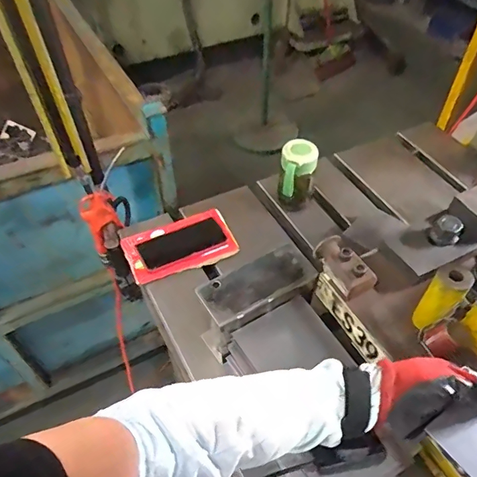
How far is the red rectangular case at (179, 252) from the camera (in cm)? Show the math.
Endpoints: (128, 263), (230, 230)
Actual size ≈ 19.9 cm
Size in pixels = √((230 - 128)² + (263 - 230)²) = 107 px
Focal length ≈ 430 px
Distance = focal length · actual size / size in pixels = 430 · 19.9 / 107 = 80.0 cm
